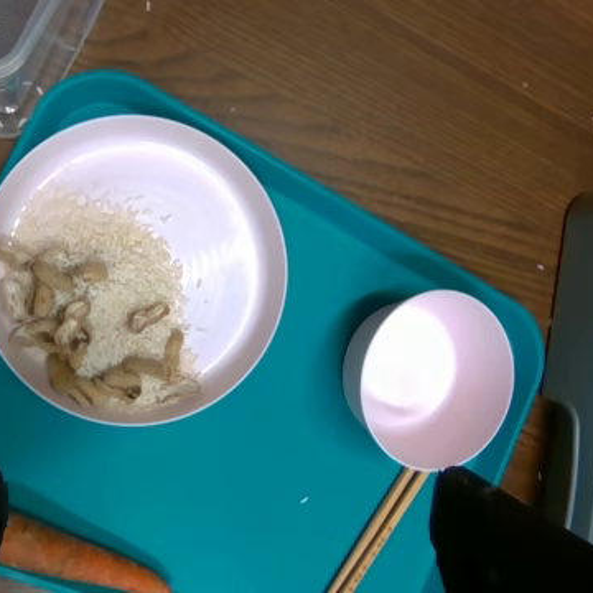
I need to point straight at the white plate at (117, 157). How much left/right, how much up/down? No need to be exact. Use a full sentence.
In the wrist camera view, aligning the jaws with the white plate at (117, 157) takes a move of 6 centimetres to the left and 1 centimetre up.

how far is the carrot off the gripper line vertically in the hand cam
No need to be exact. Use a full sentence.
The end-effector-frame vertical offset from the gripper line to the carrot comes out to 19 centimetres down.

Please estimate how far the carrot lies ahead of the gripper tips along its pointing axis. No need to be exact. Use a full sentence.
Measured along the approach axis, the fingertips are short of the carrot by 14 centimetres.

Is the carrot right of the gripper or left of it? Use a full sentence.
To grasp the carrot, the jaws have to slide left.

